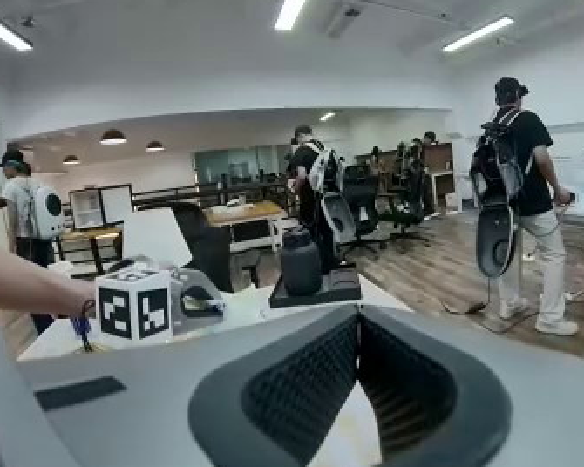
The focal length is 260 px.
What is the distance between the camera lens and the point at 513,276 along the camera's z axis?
1.41 m

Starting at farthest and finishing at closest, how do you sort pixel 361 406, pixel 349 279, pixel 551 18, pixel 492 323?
pixel 551 18 > pixel 492 323 > pixel 349 279 > pixel 361 406

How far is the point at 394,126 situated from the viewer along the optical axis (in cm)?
472.1

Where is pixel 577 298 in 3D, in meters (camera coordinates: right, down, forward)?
(2.058, 0.629, 1.273)

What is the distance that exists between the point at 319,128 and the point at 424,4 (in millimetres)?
3209

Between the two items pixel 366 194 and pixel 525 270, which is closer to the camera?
pixel 525 270

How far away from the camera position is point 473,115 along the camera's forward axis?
12.842ft

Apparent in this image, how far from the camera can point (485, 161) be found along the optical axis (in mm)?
1267

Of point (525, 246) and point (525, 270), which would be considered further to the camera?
point (525, 246)

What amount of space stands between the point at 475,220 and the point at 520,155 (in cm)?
312.3

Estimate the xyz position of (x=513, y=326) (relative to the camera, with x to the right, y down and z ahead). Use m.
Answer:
(1.427, 0.714, 1.380)

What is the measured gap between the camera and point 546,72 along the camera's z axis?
2.31m

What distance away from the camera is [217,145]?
17.474ft

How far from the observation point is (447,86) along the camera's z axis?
13.431 feet

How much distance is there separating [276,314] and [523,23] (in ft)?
16.18

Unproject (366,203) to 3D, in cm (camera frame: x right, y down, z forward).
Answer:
(86.5, -34.5, 298.6)

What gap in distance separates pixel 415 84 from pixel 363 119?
1.27 meters

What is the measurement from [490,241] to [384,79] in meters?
3.74

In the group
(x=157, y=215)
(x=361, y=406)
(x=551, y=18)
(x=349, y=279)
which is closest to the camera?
(x=361, y=406)

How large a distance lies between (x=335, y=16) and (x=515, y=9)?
2.71 metres

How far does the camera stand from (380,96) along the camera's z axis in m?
3.90

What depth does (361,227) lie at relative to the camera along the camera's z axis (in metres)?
3.02

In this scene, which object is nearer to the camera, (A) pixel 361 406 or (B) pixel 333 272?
(A) pixel 361 406
